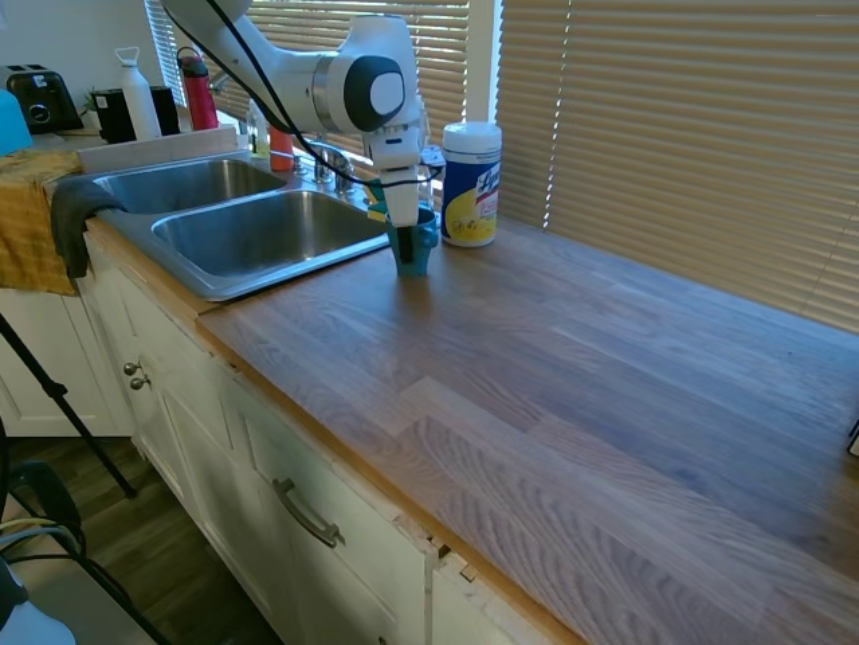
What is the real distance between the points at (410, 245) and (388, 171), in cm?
14.7
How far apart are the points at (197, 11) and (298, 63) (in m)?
0.19
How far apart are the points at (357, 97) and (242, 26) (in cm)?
14.1
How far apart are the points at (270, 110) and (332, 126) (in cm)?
8.7
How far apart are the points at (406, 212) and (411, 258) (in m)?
0.14
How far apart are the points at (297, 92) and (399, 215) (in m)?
0.19
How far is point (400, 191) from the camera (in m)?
0.70
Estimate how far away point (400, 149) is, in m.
0.69
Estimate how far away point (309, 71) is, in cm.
61.7
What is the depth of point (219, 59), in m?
0.58
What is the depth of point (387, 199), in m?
0.70
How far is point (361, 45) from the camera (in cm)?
61.9
